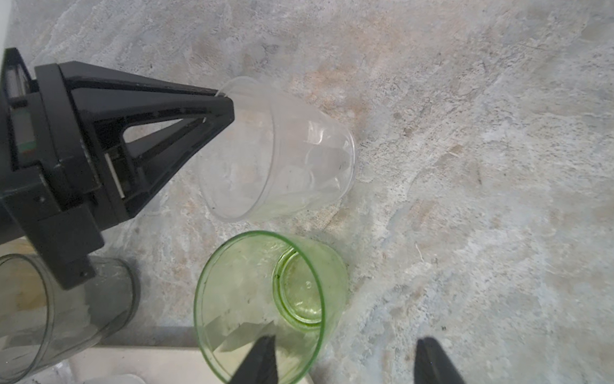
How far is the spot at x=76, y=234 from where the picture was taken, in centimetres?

The depth is 16.2 cm.

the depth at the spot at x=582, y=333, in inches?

It's about 7.8 in away.

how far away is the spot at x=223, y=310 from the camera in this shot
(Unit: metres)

The camera is 0.221 m from the spot at x=223, y=310.

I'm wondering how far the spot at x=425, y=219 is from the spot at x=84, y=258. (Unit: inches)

It's about 7.3 in.

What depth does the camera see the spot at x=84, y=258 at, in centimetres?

17.1 cm, roughly.

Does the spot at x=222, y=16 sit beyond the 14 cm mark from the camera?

Yes

